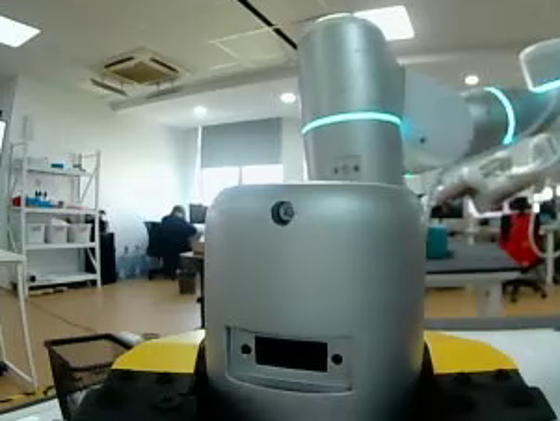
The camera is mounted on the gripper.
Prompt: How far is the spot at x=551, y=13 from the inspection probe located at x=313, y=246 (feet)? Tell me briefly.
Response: Around 12.2 ft.

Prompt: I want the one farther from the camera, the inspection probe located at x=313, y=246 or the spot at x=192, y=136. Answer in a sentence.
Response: The spot at x=192, y=136 is the more distant one.

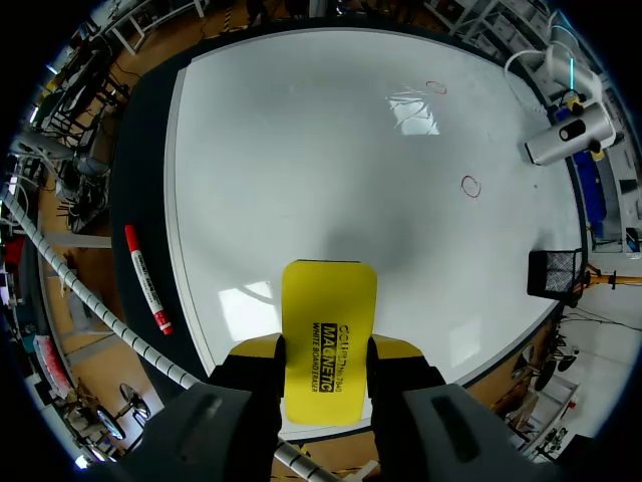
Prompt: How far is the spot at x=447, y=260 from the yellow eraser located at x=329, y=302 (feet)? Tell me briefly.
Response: Around 0.6 ft.

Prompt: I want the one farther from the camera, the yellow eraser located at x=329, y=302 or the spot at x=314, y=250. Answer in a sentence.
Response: The spot at x=314, y=250 is the more distant one.

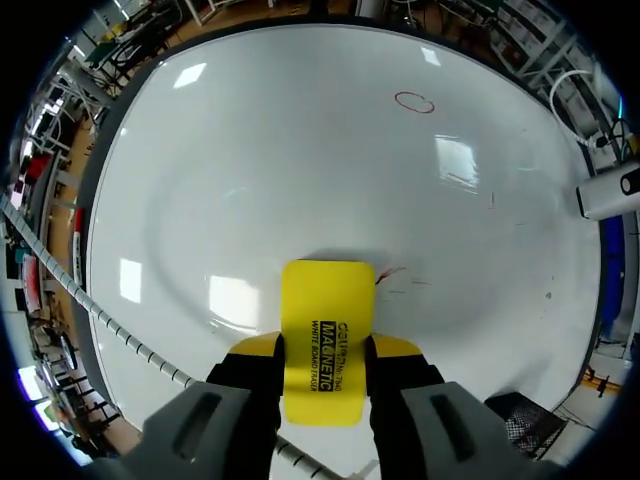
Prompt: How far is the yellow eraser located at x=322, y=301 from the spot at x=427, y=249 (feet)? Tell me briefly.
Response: Around 0.3 ft.

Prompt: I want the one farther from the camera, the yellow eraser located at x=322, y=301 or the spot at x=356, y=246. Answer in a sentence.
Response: The spot at x=356, y=246 is the more distant one.

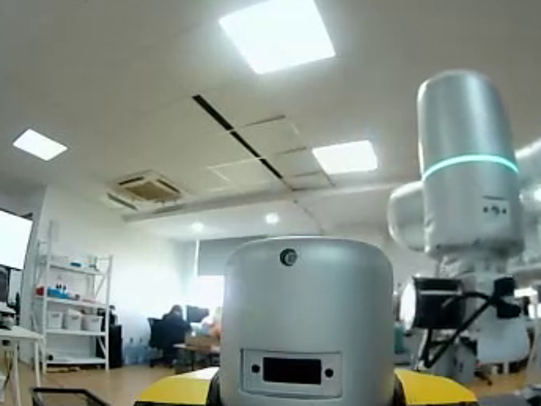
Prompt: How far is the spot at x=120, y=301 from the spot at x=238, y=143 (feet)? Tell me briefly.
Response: Around 11.2 ft.

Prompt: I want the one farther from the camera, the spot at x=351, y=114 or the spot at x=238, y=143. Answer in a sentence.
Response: The spot at x=238, y=143 is the more distant one.

